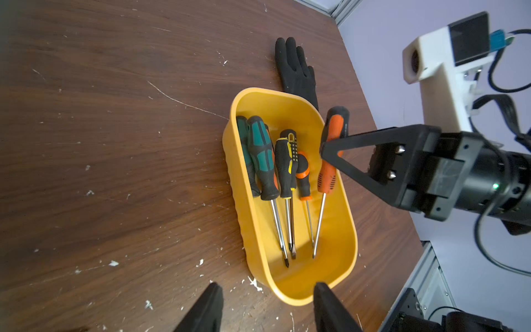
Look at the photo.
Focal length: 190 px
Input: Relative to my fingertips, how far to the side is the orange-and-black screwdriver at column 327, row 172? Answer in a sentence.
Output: The side offset from the fingertips to the orange-and-black screwdriver at column 327, row 172 works out to 6.7 centimeters right.
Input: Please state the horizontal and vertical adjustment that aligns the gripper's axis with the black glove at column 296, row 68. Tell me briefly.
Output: Shift 6.1 centimeters right and 10.4 centimeters up.
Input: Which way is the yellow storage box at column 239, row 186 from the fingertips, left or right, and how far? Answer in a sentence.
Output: To line the gripper up with the yellow storage box at column 239, row 186, it needs to move 3.0 centimeters left.
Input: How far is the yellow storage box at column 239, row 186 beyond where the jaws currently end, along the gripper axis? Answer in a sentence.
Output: For the fingertips to be even with the yellow storage box at column 239, row 186, the arm must advance 12.5 centimeters.
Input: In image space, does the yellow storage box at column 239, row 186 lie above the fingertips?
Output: Yes.
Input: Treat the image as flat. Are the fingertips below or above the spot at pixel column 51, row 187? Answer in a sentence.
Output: The fingertips appear below the spot at pixel column 51, row 187 in the image.
